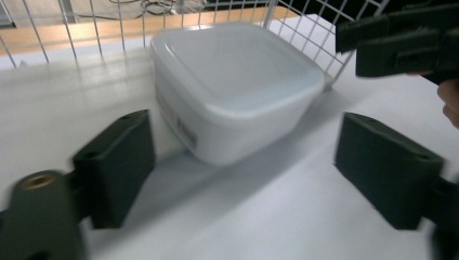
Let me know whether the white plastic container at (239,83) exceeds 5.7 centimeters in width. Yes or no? yes
